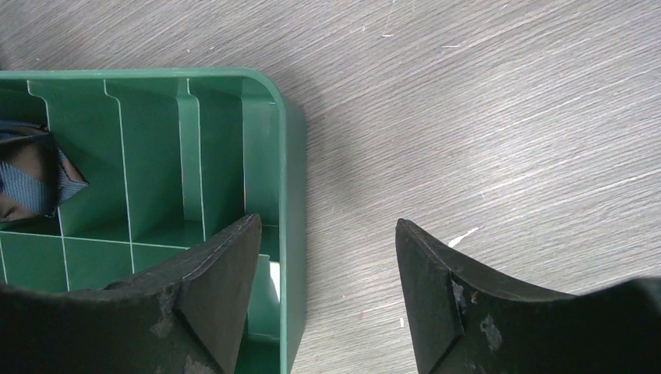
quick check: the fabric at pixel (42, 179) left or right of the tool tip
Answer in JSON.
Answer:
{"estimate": "left"}
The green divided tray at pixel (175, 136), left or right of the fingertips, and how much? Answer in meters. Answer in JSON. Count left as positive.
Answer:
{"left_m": 0.133}
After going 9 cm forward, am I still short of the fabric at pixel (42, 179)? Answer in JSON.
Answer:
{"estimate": false}
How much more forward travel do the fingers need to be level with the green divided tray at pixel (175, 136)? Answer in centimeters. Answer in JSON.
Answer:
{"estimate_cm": 13.7}
